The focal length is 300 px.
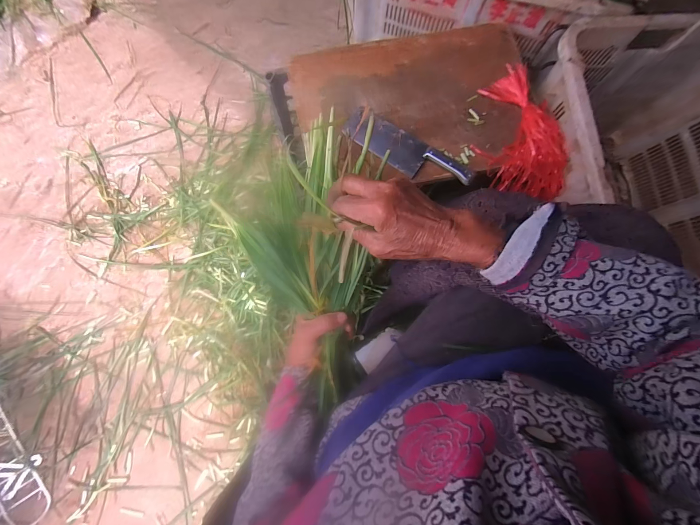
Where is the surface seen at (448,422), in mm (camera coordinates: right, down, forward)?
(78, 126, 239)

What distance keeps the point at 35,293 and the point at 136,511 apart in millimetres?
641

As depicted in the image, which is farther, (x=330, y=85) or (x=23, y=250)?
(x=23, y=250)

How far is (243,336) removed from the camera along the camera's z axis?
761 mm

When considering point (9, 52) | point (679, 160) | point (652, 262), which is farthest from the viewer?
point (9, 52)

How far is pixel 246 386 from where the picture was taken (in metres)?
0.779

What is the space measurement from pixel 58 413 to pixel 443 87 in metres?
1.237

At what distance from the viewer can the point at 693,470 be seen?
0.563 ft

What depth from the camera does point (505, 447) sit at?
21.8 centimetres

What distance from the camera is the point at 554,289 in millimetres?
282

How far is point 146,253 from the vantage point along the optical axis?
0.864 metres

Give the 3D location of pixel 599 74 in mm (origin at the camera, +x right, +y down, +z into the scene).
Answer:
(607, -458, 739)

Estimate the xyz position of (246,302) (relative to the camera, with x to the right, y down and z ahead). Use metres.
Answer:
(-0.264, 0.102, 0.777)

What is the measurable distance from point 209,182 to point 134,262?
31.0 cm

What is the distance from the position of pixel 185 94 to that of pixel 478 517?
1.239 meters

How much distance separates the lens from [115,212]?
89.3 centimetres

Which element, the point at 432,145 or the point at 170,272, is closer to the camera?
the point at 432,145

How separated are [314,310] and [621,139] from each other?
115.7 centimetres

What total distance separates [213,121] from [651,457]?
1.160 metres

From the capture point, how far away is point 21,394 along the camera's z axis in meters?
0.783

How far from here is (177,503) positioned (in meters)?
0.762

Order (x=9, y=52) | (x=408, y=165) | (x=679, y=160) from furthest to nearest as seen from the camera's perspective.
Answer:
(x=9, y=52), (x=679, y=160), (x=408, y=165)

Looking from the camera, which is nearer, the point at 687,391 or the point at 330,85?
the point at 687,391
